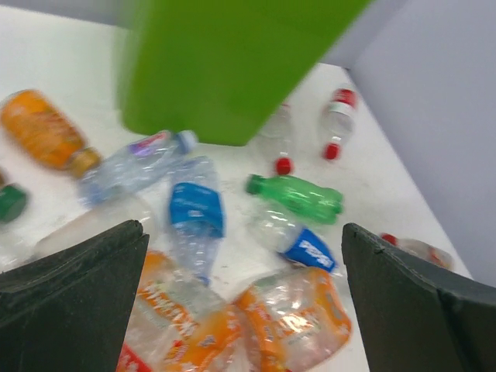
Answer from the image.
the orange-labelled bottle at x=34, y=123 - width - 59mm.
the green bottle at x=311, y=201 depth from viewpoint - 538mm.
